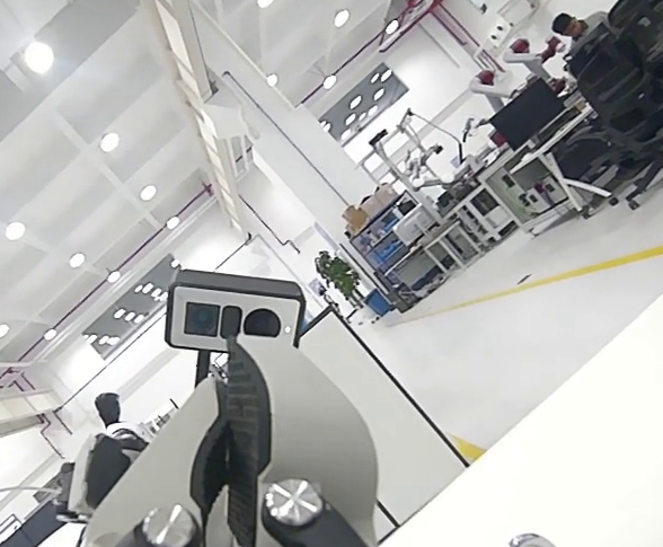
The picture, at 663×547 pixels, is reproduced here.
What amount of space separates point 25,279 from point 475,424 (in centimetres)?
492.8

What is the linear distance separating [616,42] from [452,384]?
8.759 ft

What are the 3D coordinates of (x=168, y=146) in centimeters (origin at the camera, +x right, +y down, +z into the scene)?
(-172.5, -140.3, 593.3)

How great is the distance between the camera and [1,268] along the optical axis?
5.007m

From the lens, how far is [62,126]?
4.389 m

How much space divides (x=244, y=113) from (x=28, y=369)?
3675 millimetres

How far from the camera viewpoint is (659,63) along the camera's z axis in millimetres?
4260

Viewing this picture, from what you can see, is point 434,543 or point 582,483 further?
point 434,543

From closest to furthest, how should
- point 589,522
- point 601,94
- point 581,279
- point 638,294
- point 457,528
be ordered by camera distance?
1. point 589,522
2. point 457,528
3. point 638,294
4. point 581,279
5. point 601,94

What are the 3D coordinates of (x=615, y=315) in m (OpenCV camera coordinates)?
(1.239, 0.199, 2.672)

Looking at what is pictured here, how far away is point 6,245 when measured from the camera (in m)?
4.816

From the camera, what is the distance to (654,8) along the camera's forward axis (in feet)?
14.051

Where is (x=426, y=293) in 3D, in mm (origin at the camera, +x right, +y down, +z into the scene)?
(1085, 252, 6583)

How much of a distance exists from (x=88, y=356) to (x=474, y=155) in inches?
187.72

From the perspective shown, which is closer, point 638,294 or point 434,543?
point 434,543

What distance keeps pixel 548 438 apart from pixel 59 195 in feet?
17.659

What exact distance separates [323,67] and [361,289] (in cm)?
263.7

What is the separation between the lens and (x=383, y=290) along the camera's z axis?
649.0cm

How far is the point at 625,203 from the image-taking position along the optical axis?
446.8cm

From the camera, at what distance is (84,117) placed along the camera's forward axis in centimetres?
457.5

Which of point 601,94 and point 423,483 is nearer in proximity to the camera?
point 423,483

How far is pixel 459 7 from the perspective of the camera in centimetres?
729.1

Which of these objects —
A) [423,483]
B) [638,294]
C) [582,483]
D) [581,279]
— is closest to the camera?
[582,483]
